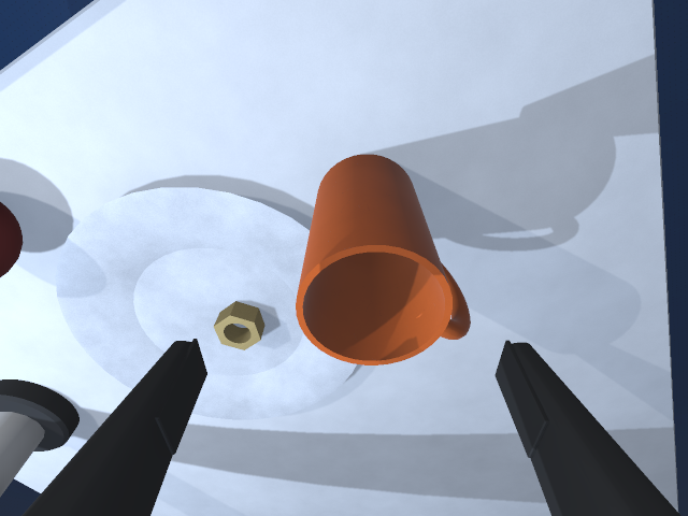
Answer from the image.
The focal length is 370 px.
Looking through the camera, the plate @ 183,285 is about 284 millimetres away.
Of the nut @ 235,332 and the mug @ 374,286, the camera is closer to the mug.
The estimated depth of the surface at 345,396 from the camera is 357 millimetres.
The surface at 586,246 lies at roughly 264 millimetres from the camera.
